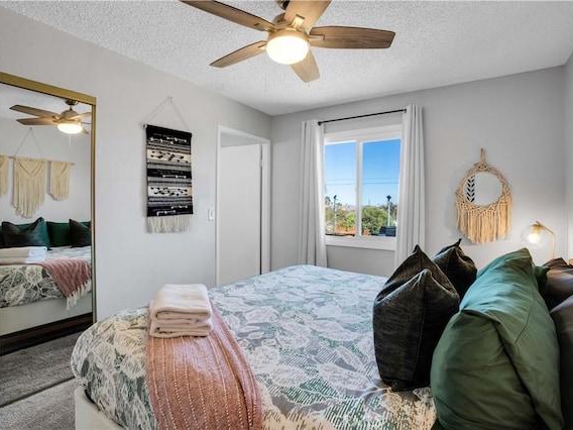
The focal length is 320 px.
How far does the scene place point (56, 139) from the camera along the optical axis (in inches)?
94.1

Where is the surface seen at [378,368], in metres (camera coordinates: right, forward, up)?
(0.32, 1.12, -0.53)

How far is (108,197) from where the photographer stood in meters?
2.66

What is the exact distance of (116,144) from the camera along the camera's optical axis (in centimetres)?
271

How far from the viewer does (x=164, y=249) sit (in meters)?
3.12

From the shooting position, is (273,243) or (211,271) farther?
(273,243)

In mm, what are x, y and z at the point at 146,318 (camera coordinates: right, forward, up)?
(-690, 1604, -511)

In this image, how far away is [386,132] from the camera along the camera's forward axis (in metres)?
3.70

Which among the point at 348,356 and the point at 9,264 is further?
the point at 9,264

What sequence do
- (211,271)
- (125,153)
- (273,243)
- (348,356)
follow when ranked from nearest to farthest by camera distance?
(348,356), (125,153), (211,271), (273,243)

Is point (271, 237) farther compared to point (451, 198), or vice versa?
point (271, 237)

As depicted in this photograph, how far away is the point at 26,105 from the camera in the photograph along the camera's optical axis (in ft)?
7.31

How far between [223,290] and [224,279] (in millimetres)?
1882

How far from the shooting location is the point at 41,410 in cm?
196

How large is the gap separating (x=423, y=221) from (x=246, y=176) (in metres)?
2.32

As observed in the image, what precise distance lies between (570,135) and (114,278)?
3875 mm

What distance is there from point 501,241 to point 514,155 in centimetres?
80

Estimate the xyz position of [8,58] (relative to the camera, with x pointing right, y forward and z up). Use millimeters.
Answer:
(-1795, 2098, 1013)

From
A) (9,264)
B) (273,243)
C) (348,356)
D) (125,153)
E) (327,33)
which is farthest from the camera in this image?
(273,243)

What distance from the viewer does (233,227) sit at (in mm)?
4367

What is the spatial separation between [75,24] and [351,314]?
2.65m

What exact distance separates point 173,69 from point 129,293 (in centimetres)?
203

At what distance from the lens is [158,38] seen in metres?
2.42
